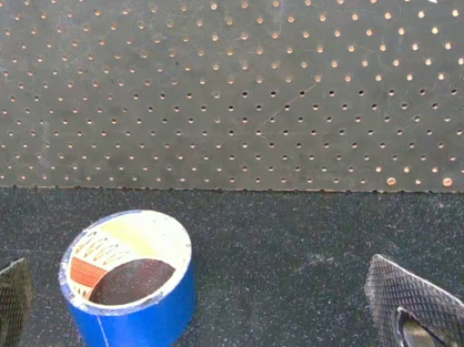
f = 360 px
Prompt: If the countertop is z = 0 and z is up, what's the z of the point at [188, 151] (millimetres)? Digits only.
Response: 44

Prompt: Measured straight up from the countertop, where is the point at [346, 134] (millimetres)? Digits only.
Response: 63

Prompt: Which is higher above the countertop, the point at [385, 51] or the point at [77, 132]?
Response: point at [385, 51]

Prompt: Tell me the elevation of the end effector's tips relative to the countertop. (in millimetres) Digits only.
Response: 155

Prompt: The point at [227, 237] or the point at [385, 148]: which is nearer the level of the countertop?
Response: point at [227, 237]

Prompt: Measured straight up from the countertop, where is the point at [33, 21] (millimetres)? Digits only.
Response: 176

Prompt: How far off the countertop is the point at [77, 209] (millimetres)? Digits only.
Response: 0

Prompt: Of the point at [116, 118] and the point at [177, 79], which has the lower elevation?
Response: point at [116, 118]

